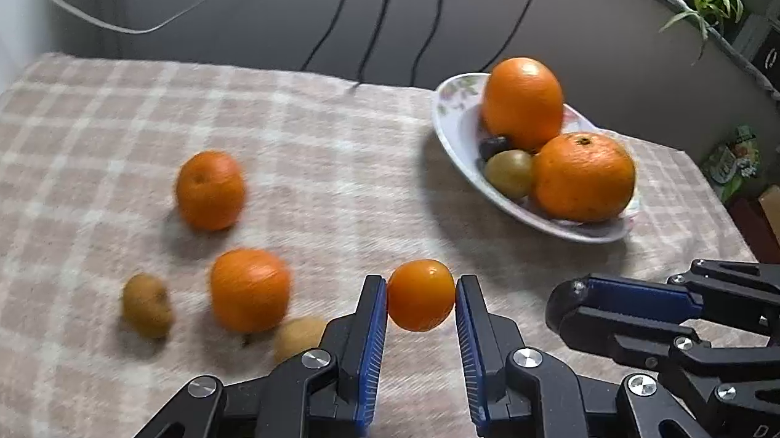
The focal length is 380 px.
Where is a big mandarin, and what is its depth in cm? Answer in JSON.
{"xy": [522, 93], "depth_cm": 25.6}
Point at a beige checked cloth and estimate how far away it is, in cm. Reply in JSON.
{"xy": [328, 190], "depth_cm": 21.6}
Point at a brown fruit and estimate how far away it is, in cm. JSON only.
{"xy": [146, 309], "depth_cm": 11.6}
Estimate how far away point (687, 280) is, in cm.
14.1
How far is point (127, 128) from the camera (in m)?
0.188
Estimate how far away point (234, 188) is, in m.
0.167
